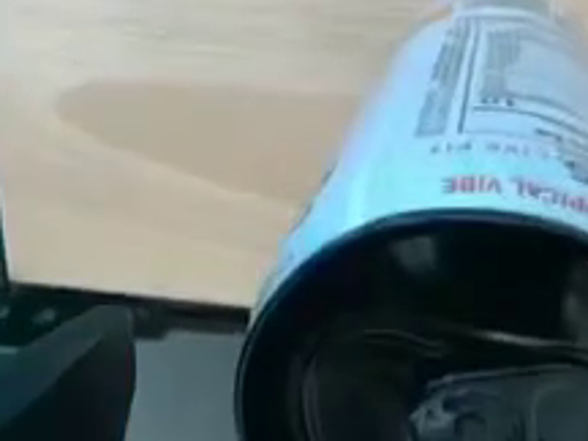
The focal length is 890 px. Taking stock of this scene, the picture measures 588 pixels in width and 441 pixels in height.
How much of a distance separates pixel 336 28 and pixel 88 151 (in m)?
0.087

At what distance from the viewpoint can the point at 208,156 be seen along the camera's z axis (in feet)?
0.877

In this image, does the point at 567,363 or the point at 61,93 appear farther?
the point at 61,93

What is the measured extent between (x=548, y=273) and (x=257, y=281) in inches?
7.44

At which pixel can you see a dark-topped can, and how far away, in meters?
(488, 371), 0.098 meters

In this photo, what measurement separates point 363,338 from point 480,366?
1.3 cm

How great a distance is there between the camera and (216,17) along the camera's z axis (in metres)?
0.250

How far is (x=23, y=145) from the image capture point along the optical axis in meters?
0.280

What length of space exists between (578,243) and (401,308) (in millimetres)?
21

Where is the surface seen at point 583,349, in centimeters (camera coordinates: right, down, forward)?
(3.2, 1.4, 9.5)

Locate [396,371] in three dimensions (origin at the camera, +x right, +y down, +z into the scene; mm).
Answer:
(12, 17, 100)

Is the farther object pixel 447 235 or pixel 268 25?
pixel 268 25

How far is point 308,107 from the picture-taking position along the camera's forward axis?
25.4cm

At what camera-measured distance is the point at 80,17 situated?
26.0cm

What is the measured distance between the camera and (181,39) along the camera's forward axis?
10.05 inches

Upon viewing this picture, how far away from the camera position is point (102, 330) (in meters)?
0.098

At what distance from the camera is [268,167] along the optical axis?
26.4 cm
